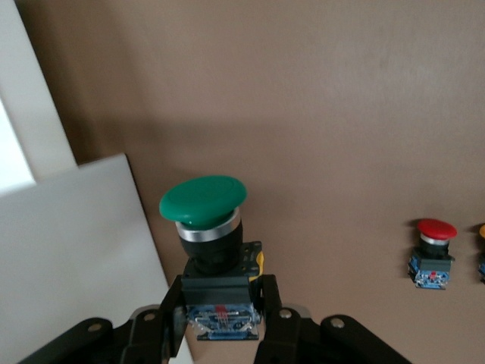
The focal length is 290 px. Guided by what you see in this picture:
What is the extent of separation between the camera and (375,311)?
1.264 ft

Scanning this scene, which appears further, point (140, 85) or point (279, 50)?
point (140, 85)

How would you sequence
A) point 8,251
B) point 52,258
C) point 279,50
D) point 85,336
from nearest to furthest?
point 85,336 → point 8,251 → point 52,258 → point 279,50

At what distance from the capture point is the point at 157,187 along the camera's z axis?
0.39m

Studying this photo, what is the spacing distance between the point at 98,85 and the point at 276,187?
9.93 inches

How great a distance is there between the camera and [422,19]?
289 mm

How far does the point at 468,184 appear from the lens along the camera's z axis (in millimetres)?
325

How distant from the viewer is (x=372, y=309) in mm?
385

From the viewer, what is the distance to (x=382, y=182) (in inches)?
13.35

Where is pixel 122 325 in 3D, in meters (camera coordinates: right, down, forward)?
(-0.049, 0.058, 0.119)

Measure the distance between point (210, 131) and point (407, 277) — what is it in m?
0.30

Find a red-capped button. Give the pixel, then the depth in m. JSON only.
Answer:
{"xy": [433, 251], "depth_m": 0.325}

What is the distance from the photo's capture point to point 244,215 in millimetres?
377

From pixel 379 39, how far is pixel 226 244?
0.29 metres

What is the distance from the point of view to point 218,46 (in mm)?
327

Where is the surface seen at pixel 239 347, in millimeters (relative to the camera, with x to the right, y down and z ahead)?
(-7, 246, 436)

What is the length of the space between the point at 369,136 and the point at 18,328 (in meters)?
0.36

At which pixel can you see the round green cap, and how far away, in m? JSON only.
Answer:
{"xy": [203, 200], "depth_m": 0.120}

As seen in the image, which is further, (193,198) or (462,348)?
(462,348)
